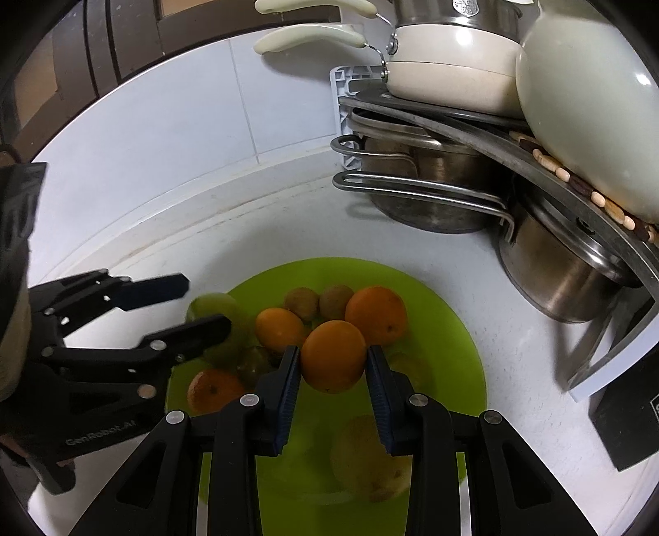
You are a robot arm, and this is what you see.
Operator: Estimate the distance that separates the point at (274, 351) and the point at (423, 335). I need it in centimetres.
Robot: 10.3
Operator: Estimate the distance that separates the point at (306, 344) and the point at (489, 453). I need it in centimetres.
Robot: 8.7
Operator: Estimate the distance that separates the point at (412, 377) and the point at (238, 296). I need it in centimetres.
Robot: 15.0
Operator: Estimate depth: the point at (489, 453). I need it in centimetres.
Robot: 4.6
Operator: Which one is farther, camera-wise: the point at (306, 344) or the point at (238, 296)?
Robot: point at (238, 296)
Operator: Tell me how much more distant the point at (236, 256) is than the point at (423, 335). I need it in centimetres.
Robot: 10.0
